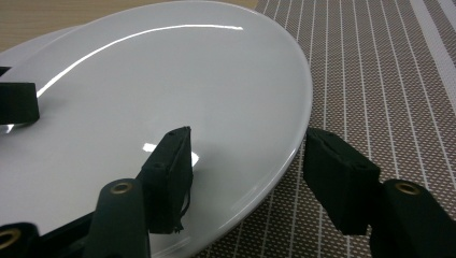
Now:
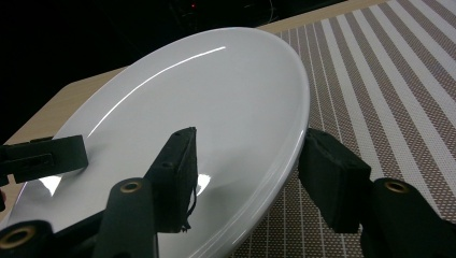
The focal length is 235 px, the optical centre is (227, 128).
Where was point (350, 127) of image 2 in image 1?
[433, 70]
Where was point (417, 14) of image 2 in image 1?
out of view
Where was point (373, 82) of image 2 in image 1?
out of view
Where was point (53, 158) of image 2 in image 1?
moved
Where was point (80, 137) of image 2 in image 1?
moved
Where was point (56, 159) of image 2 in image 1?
moved
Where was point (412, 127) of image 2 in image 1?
out of view
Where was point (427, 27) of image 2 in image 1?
out of view
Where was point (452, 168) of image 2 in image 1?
out of view
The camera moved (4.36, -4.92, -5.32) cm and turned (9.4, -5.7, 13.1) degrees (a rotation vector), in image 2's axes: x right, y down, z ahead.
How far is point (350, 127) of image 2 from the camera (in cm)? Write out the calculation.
Match in image 1: (433, 70)
Lens distortion: small
With the camera's turn undone = (433, 70) rotated by (-9.4, 5.7, -13.1) degrees = (452, 56)
Shift in x = 452 - 350 = 102 px
Pixels from centre = 452 - 227 = 225 px
Depth = (focal length * move right - pixels from centre * move ahead) / shift = (235 * 4.36 - 225 * (-5.32)) / 102 = (1024.6 - (-1197)) / 102 = 2221.6 / 102 = 21.8 cm
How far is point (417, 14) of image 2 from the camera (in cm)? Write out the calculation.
Match in image 1: out of view, so can't triangulate
Estimated depth: about 29.8 cm
